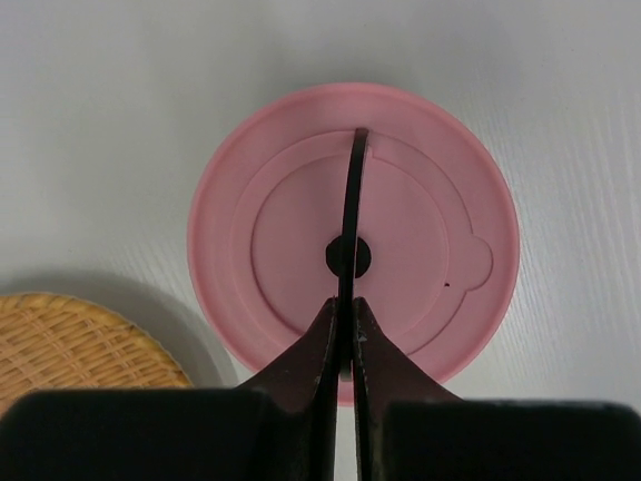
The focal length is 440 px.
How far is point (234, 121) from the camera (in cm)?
21.9
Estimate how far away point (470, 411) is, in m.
0.03
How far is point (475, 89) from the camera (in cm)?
21.2
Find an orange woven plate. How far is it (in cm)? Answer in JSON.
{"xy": [60, 342], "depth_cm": 23.3}
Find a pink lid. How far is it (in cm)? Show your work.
Position in the image: (436, 217)
Endpoints: (189, 219), (518, 239)
Apparent size = √((518 - 189)² + (239 - 219)²) = 330 px
True size ≈ 12.0 cm
Depth = focal length · true size / apparent size = 440 · 12.0 / 330 = 16.0 cm
